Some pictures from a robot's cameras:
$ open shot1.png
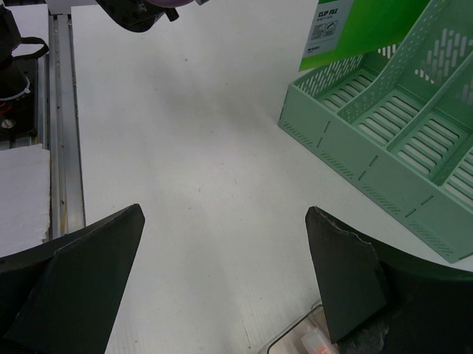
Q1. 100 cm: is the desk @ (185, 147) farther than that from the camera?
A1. no

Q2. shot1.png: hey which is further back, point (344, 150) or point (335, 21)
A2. point (344, 150)

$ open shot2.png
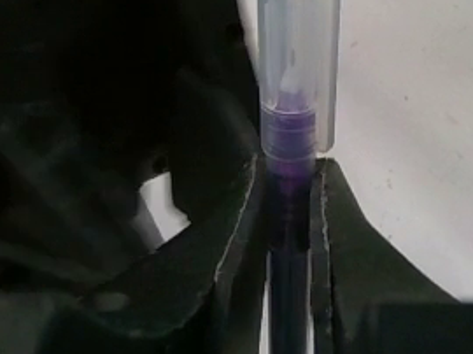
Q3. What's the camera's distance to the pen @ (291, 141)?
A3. 12.5 cm

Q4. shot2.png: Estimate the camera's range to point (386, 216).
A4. 40.5 cm

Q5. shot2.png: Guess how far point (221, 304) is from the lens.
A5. 8.3 cm

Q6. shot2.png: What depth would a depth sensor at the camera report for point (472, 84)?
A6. 39.4 cm

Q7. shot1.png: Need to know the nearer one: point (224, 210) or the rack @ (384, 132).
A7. point (224, 210)

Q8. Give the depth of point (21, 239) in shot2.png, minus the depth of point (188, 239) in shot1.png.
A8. -19.1 cm

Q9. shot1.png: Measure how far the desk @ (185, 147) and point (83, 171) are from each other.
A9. 15.1 cm

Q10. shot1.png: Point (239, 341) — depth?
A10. 31.3 cm

